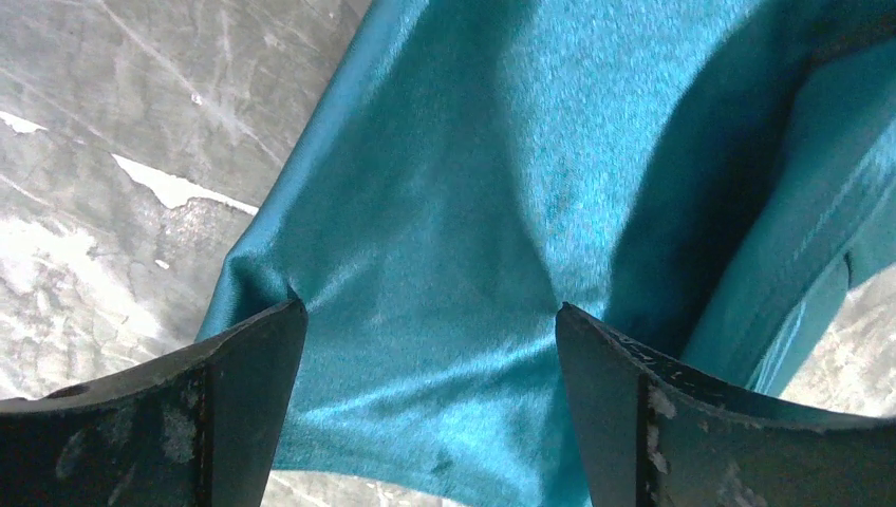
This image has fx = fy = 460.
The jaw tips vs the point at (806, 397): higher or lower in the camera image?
The jaw tips are higher in the camera image.
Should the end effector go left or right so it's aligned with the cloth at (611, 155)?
I'd say right.
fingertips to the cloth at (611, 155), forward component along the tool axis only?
Close to 0.031 m.
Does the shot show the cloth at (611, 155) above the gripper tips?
Yes.
